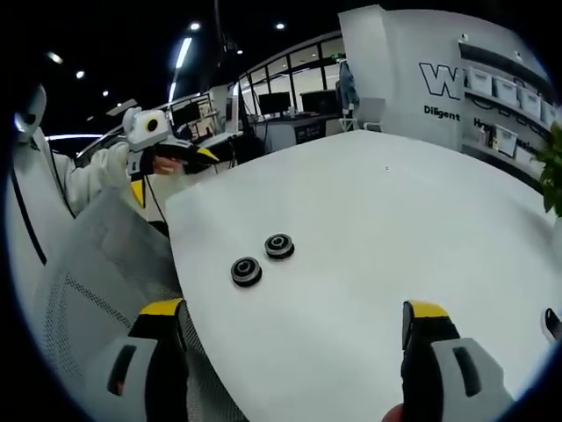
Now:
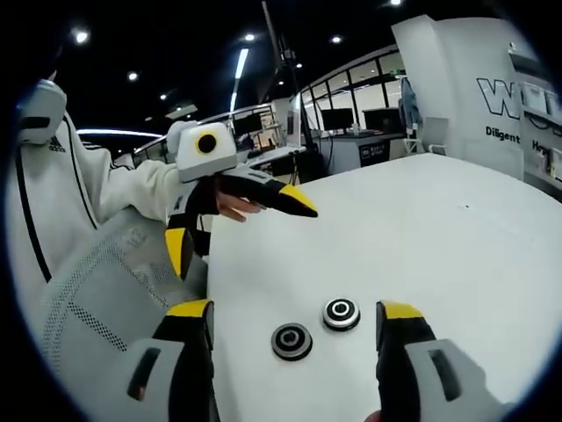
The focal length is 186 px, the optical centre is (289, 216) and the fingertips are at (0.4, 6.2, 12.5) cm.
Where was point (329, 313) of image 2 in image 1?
[269, 245]
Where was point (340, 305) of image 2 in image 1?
[277, 239]
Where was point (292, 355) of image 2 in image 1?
[247, 280]
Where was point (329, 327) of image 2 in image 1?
[271, 256]
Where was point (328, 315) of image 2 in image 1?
[269, 246]
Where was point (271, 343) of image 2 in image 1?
[230, 273]
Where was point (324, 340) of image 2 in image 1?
[269, 267]
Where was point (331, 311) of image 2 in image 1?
[270, 244]
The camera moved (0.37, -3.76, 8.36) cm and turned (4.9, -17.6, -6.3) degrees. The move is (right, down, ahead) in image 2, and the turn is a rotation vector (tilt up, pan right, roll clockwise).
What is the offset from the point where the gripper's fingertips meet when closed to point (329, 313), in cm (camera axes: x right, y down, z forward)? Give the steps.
Match in image 1: (269, 245)
Lens distortion: too large to triangulate
Depth by eye ~ 17.9 cm
Right of the camera ~ 4.3 cm
Down from the camera ~ 10.5 cm
From the fingertips = (right, down, depth) - fingertips = (4.3, 10.5, 17.9) - (0.4, 6.2, 12.5) = (3.9, 4.3, 5.4) cm
Between the fingers? no
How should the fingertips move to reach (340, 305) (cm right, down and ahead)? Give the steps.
Match in image 1: (277, 239)
Lens distortion: too large to triangulate
Depth by eye ~ 18.4 cm
Right of the camera ~ 5.6 cm
Down from the camera ~ 9.9 cm
From the fingertips = (right, down, depth) - fingertips = (5.6, 9.9, 18.4) - (0.4, 6.2, 12.5) = (5.2, 3.7, 5.9) cm
Between the fingers? no
